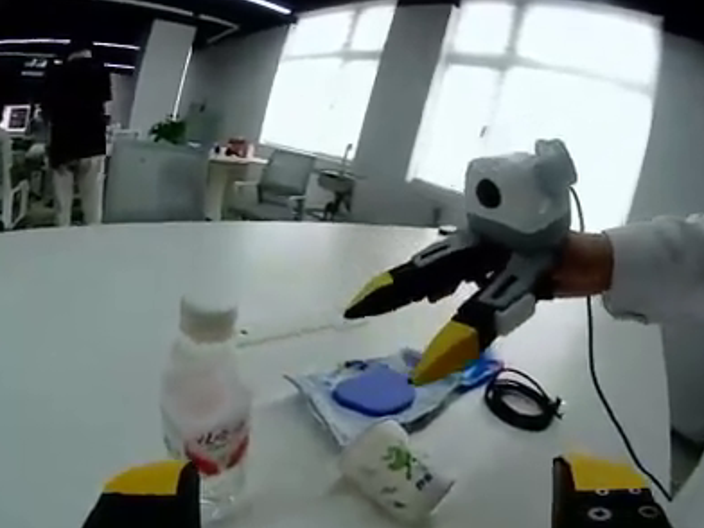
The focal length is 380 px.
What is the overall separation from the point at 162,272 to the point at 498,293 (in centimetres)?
59.5

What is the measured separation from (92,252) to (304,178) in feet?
8.69

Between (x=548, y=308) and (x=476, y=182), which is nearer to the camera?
(x=476, y=182)

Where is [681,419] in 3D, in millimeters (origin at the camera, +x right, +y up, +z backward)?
(2146, -962, -1602)

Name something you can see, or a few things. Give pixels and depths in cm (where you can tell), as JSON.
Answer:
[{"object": "clear water bottle", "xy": [203, 410]}, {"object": "small paper cup", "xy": [394, 475], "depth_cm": 25.6}, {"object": "white table", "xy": [24, 322]}, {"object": "flat blue packet", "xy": [374, 392], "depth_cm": 42.2}, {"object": "coiled black cable", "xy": [521, 397]}]

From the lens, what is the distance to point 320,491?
0.920ft

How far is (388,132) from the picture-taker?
10.376ft

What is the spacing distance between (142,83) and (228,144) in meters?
2.56

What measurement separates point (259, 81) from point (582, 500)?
526.4 cm

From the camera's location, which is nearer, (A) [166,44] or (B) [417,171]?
(B) [417,171]

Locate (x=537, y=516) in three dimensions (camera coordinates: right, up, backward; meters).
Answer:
(0.180, -0.244, -0.275)

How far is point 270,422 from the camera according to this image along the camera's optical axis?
1.150 feet

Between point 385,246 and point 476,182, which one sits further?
point 385,246

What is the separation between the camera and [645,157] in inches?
70.32

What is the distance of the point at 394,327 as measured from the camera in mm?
636

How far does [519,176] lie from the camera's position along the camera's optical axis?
0.24 metres

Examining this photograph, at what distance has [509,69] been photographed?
7.948 ft

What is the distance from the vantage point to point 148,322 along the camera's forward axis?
0.47 metres
